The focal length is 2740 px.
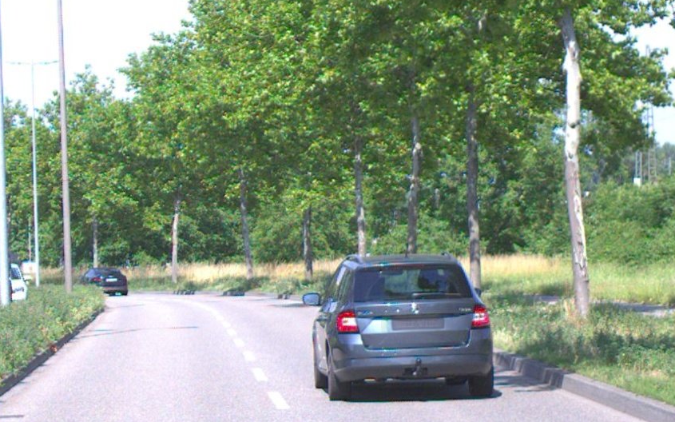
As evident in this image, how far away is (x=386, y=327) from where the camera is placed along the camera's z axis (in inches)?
1032

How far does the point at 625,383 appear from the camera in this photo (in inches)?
1030

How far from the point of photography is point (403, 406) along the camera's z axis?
24.8m

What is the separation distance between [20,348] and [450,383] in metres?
5.89

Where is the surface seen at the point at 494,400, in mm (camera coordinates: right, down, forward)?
(1477, 1762, 25809)

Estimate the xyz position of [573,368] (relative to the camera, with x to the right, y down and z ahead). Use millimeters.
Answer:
(2564, 1693, 29822)

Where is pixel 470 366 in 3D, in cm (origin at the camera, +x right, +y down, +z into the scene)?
(128, 148, 2632)

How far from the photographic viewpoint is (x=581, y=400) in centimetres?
2498

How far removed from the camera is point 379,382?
26.8 m

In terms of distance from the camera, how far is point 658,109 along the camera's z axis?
2286 inches

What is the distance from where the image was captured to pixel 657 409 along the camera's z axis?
77.5 ft

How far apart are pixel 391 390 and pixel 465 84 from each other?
107ft

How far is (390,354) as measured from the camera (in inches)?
1032

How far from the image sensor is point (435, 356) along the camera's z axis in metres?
26.0

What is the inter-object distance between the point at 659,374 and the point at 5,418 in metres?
6.02
